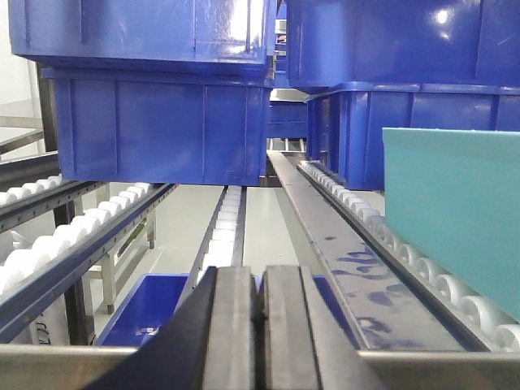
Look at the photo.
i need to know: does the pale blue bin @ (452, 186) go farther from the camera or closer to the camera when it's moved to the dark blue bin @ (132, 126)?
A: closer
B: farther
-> B: farther
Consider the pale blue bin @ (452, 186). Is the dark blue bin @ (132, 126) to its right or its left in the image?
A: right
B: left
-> B: left
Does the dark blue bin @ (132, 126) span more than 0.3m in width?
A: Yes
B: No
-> B: No
